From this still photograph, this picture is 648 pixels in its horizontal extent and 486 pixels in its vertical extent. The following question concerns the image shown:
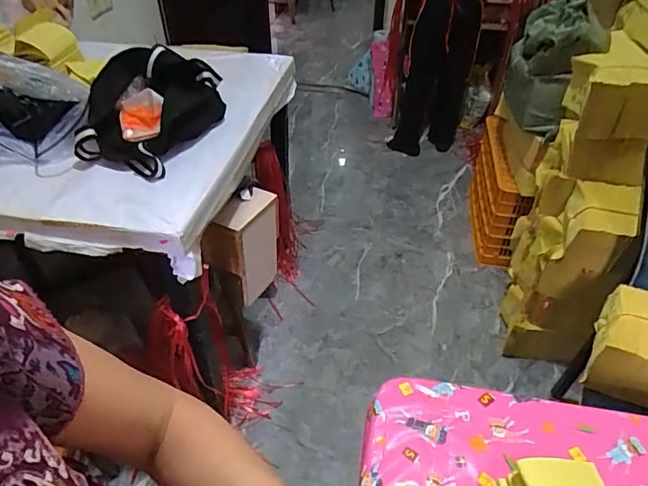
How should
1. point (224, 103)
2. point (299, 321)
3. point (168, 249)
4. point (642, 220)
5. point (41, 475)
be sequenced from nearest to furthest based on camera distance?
point (41, 475)
point (168, 249)
point (642, 220)
point (224, 103)
point (299, 321)

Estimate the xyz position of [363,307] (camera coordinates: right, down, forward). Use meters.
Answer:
(0.154, 0.249, 1.856)

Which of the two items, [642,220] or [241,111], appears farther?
[241,111]

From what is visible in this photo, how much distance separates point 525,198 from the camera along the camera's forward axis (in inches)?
66.86

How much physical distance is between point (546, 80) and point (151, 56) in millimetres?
1160

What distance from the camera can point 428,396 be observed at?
2.500 ft

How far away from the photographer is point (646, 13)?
1.63 metres

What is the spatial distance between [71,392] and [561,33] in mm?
1543

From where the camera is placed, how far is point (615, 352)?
3.416 feet

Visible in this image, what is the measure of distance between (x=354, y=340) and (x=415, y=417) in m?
1.02

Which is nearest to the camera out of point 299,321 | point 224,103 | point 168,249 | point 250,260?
point 168,249

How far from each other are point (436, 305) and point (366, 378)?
1.425 feet

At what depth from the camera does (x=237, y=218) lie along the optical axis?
1.30m

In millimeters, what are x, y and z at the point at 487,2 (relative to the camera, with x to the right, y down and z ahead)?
(721, -1062, 2123)

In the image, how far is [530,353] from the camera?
166.8 cm

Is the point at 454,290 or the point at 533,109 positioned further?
the point at 454,290

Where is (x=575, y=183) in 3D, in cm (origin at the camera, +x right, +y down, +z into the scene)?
(73.1, -17.4, 139.7)

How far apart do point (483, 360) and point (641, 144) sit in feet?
2.68

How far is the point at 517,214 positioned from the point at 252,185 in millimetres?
994

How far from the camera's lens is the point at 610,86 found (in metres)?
1.23

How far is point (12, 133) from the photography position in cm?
114.6

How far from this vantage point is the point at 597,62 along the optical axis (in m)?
1.30

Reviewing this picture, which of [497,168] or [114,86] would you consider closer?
[114,86]
